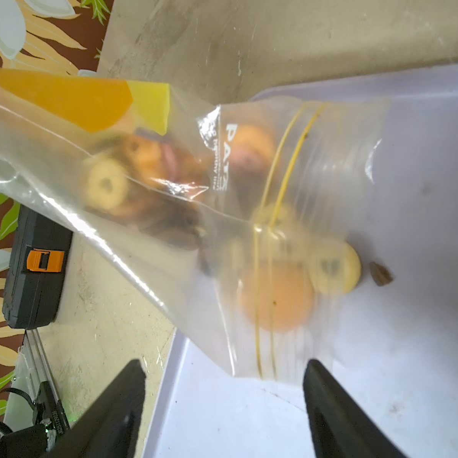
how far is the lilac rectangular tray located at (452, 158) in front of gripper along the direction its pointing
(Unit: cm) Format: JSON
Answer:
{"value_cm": 6.4}
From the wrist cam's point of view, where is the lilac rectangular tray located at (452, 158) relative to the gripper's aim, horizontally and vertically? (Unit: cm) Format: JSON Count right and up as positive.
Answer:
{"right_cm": 11.1, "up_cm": 6.0}
